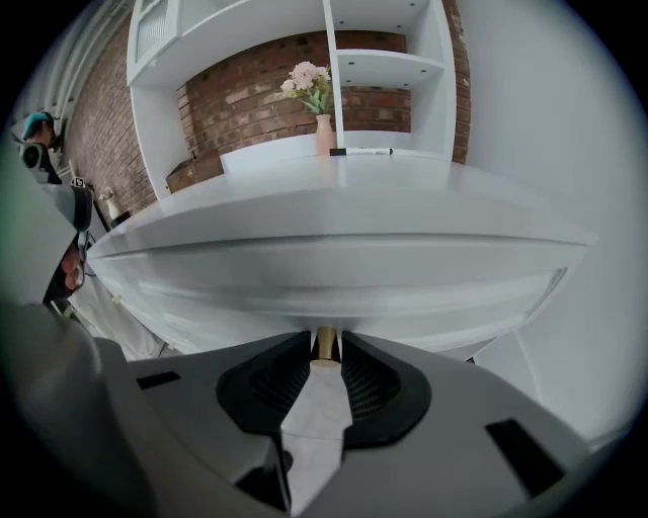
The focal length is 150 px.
Query: Which of the small brass-coloured drawer knob at (325, 338) or the spot at (286, 251) is the shorter distance from the camera?
Result: the spot at (286, 251)
Query: Tell me the distance between the camera and the white drawer at (333, 299). I need it in cm.
Result: roughly 9.5cm
Query: How much more distant from the viewpoint is the spot at (275, 326) than the spot at (408, 349) (cm)?
Result: roughly 3.6cm
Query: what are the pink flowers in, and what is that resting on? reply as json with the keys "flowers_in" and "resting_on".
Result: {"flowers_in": "pinkish vase", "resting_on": "white furniture top"}
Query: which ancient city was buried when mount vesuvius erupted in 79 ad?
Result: pompeii was buried by the eruption, along with nearby towns like herculaneum.
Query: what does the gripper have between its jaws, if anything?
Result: it has a small brass-coloured knob on the front of the white furniture between its jaws.
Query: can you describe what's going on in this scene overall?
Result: a gripper is at the front of a white piece of furniture, by its knob. on top there's a vase of pale pink flowers and a marker, with white shelving and a brick-patterned wall behind. a person in a teal and dark cap is off to the left.
